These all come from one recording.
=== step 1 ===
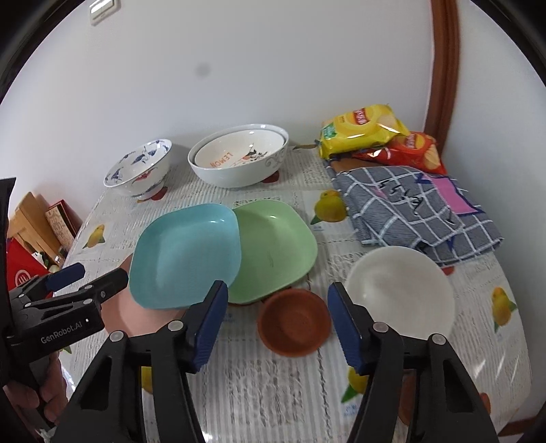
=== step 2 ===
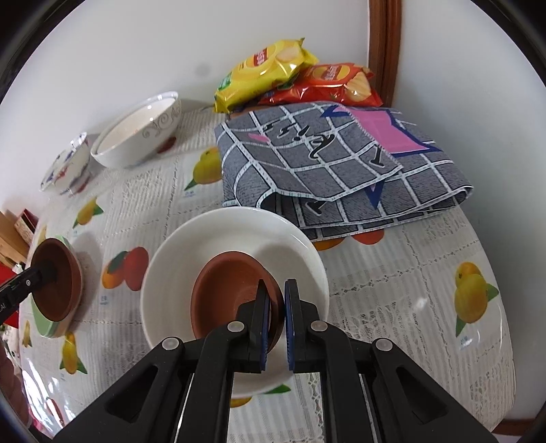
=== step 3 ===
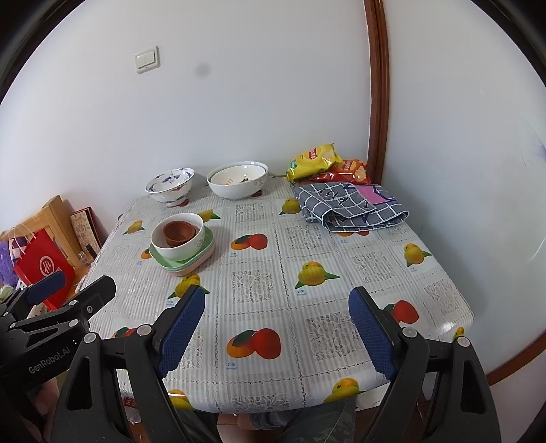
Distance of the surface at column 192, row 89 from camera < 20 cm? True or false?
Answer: False
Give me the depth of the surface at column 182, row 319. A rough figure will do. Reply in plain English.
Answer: The surface at column 182, row 319 sits about 9 cm away.
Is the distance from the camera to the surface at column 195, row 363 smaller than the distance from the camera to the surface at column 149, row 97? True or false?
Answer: True
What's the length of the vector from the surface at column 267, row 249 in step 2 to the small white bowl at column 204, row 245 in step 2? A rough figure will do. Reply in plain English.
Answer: Close to 5 cm.
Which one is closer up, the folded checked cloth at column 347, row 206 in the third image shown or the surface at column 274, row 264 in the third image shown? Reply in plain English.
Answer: It looks like the surface at column 274, row 264 in the third image shown is nearer.
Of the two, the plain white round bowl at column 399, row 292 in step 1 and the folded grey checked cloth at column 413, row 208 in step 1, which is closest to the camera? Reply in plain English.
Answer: That's the plain white round bowl.
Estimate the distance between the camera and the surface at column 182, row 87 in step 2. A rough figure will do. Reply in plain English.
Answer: Approximately 34 cm.
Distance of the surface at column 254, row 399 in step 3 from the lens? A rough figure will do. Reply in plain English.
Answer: About 22 cm.
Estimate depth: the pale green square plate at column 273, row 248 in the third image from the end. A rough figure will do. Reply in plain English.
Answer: That's 28 cm.
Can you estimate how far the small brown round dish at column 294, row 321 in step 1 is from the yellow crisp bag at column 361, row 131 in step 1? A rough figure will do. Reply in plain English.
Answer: ~35 cm
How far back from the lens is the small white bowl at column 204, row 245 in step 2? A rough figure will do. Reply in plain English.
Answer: 15 cm, roughly.
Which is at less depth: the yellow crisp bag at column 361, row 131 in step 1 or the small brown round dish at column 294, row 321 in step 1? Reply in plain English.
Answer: The small brown round dish is closest.
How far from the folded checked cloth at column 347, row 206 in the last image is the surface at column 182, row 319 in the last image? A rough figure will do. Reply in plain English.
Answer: About 51 cm, straight-line.
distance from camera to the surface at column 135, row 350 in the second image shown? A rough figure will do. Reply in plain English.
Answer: It's 15 cm away.
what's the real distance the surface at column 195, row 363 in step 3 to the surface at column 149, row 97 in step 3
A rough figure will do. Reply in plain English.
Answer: approx 80 cm
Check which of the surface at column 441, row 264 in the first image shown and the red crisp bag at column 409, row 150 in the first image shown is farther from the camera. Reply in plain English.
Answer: The red crisp bag at column 409, row 150 in the first image shown is the more distant one.
